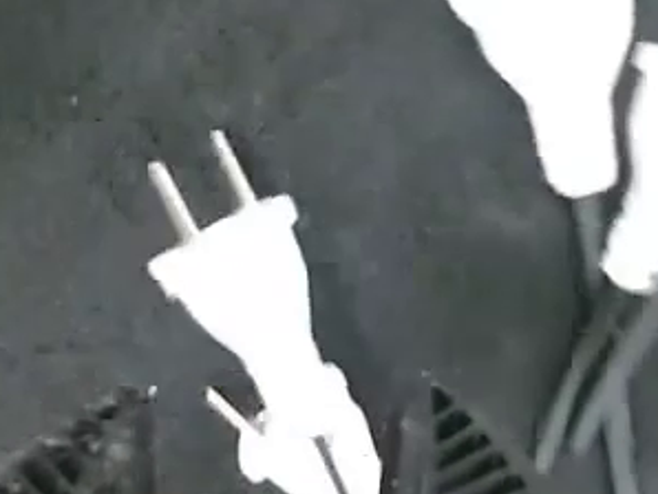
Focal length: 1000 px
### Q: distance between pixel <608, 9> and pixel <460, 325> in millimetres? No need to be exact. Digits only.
59

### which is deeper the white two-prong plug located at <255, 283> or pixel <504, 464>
white two-prong plug located at <255, 283>

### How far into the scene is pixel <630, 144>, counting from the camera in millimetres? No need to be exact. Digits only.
169

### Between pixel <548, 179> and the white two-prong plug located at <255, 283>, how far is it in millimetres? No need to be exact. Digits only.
52

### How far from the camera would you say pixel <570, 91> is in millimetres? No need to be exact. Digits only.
160

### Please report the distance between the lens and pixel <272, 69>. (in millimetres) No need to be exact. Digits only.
161

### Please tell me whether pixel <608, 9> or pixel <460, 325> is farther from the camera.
pixel <460, 325>

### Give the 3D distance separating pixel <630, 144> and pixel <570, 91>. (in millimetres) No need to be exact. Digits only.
16

